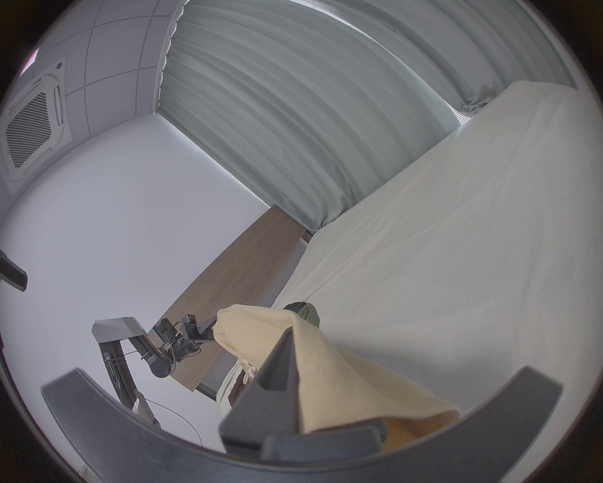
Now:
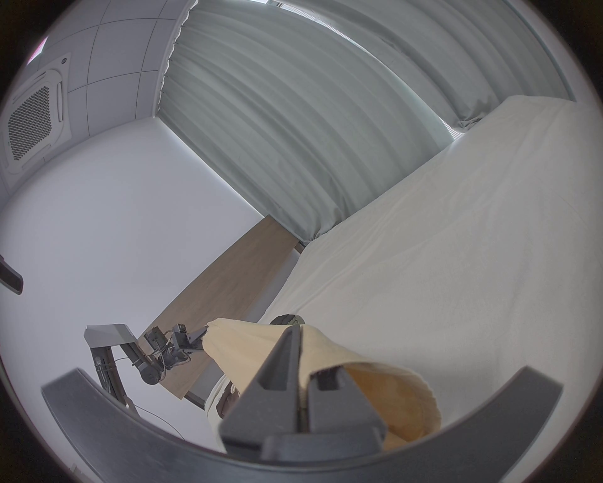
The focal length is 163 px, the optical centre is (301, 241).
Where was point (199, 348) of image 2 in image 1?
[209, 338]
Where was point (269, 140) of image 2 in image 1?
[273, 129]
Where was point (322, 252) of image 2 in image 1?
[330, 240]
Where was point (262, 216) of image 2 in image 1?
[268, 206]
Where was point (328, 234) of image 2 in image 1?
[335, 221]
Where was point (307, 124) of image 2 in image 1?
[311, 112]
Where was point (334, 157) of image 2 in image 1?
[339, 143]
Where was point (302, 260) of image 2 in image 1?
[310, 249]
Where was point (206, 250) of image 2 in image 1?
[214, 242]
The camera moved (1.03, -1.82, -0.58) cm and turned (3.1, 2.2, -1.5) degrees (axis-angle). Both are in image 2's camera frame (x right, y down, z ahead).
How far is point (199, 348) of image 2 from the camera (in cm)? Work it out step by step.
Match in image 1: (209, 338)
Lens distortion: too large to triangulate
Depth by eye: about 37.0 cm
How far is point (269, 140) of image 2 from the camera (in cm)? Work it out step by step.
Match in image 1: (273, 129)
Lens distortion: too large to triangulate
Depth by eye: about 110.3 cm
